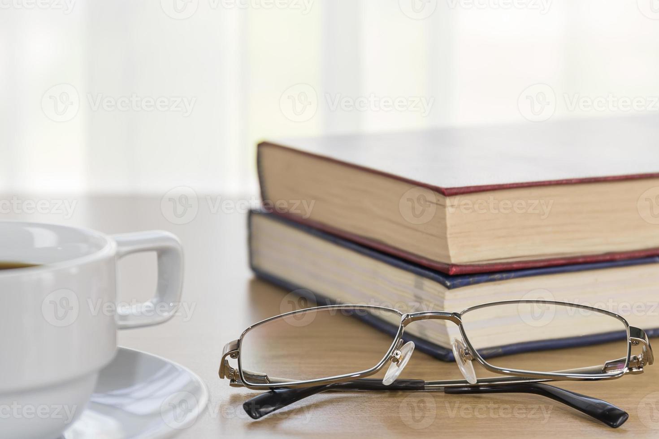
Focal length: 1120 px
Compute the real length of the eyeglasses metal frame. Answer in centimeters. 13.3
What's the coffee cup handle's width? Answer in centimeters. 2.1
Bigger object, the eyeglasses or the eyeglass nose pad located at (398, 363)? answer pls eyeglasses
How far away does the eyeglasses sit from the point where this was shot? Answer in centimeters. 37.0
